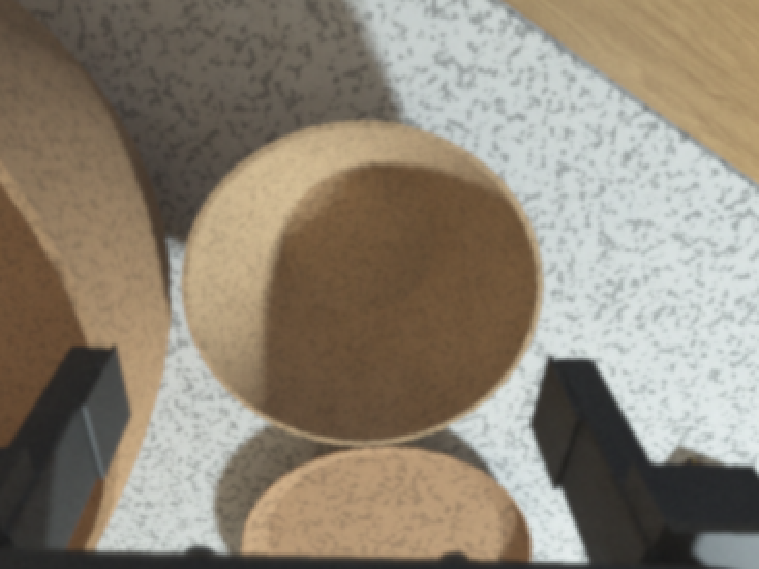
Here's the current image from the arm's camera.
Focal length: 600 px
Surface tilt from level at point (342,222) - 0 deg
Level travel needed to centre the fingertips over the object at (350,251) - 11 mm
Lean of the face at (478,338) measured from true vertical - 25 deg
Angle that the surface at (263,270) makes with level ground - 58 deg
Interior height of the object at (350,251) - 50 mm
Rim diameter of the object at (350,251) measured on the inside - 107 mm
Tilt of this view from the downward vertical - 25 deg
